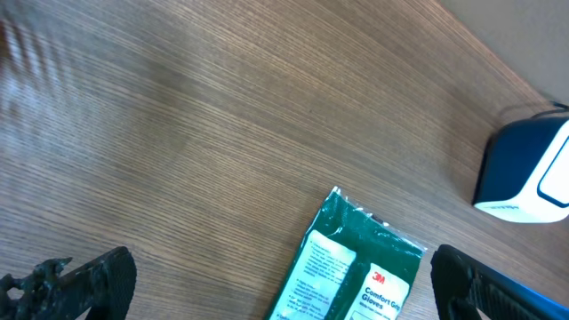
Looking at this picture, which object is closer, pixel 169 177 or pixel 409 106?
pixel 169 177

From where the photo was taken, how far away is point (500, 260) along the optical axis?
381 millimetres

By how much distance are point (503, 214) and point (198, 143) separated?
14.77 inches

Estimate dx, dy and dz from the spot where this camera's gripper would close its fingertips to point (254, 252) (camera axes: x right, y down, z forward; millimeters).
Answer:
(-26, 48, 162)

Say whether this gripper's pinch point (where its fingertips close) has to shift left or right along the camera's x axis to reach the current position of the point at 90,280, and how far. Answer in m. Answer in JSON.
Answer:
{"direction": "left", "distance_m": 0.048}

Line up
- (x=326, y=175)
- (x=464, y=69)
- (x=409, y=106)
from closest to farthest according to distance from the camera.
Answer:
(x=326, y=175)
(x=409, y=106)
(x=464, y=69)

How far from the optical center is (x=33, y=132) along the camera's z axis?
0.201m

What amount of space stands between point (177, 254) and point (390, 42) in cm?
30.8

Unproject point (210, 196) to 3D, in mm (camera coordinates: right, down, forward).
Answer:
(-63, 29, 244)

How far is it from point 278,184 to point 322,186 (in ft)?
0.150

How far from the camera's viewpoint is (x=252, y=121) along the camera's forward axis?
260mm

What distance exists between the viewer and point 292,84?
276 millimetres

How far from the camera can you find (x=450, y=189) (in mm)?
350

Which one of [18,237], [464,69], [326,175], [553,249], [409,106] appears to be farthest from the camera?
[553,249]

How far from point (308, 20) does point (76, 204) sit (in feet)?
0.846

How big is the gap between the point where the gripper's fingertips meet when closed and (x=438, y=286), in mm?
48

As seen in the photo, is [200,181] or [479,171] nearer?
[200,181]

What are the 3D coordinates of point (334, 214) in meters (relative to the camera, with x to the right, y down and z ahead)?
(0.048, 0.052, 0.281)

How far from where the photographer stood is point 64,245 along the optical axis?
0.674 feet

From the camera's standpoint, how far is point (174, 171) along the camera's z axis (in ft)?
0.769

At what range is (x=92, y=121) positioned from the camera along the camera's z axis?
0.214 meters

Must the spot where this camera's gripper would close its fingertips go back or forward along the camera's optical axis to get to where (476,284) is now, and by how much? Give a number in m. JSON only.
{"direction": "back", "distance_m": 0.023}

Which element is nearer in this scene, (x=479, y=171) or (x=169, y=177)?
(x=169, y=177)

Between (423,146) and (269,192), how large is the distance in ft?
0.639

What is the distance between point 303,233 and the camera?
0.901 feet

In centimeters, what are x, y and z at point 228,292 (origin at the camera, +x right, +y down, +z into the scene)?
(-4.9, 11.2, 24.7)

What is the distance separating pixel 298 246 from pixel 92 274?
21.5 centimetres
